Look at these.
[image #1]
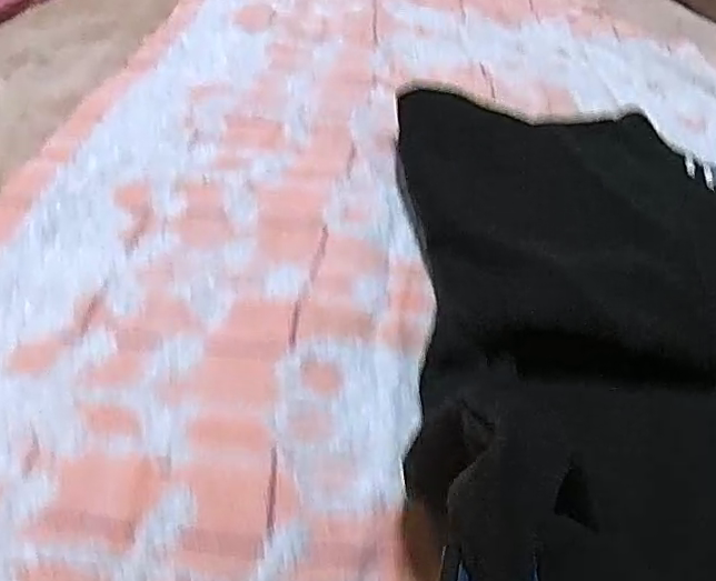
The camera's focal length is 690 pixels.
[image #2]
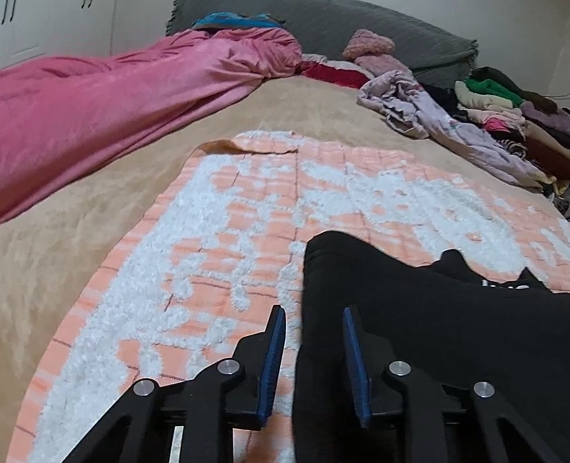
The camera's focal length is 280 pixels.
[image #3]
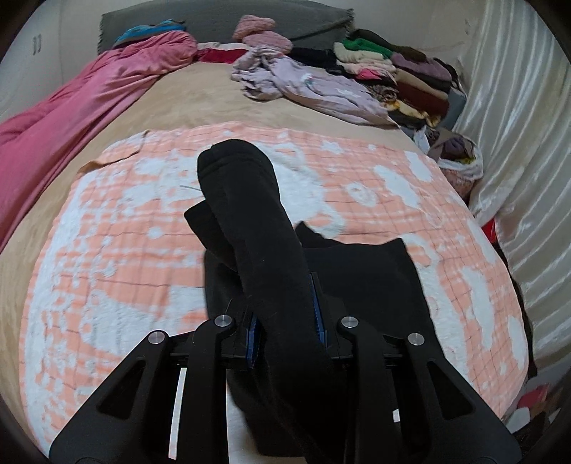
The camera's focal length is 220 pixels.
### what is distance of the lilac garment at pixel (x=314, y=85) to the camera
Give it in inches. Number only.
28.8

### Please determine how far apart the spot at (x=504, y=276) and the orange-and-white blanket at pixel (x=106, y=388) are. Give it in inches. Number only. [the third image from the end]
5.8

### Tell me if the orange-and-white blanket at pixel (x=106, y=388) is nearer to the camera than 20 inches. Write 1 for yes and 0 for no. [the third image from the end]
1

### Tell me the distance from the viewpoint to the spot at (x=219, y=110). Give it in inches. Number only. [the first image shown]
14.1

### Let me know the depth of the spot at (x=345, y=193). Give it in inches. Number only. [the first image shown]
12.3

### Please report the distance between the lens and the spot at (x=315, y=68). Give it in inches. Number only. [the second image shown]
53.8

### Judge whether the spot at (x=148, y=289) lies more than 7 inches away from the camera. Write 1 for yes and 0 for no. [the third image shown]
1

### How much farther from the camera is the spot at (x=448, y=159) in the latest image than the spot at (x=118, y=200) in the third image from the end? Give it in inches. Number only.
32.2

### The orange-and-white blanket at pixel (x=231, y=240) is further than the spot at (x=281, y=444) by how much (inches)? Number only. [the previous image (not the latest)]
5.0

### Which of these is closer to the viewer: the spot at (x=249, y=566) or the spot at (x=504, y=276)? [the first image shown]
spot at (x=249, y=566)

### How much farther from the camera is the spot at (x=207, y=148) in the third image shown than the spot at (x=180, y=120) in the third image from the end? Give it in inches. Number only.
2.5

